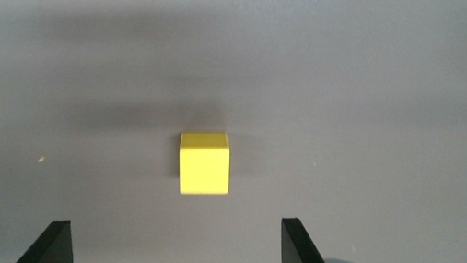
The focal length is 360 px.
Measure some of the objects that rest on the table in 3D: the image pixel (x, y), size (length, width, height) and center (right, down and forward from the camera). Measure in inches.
- yellow cube: [204, 158]; [2.1, 1.9, 1.8]; [-1.2, 1.2, 14.9] in

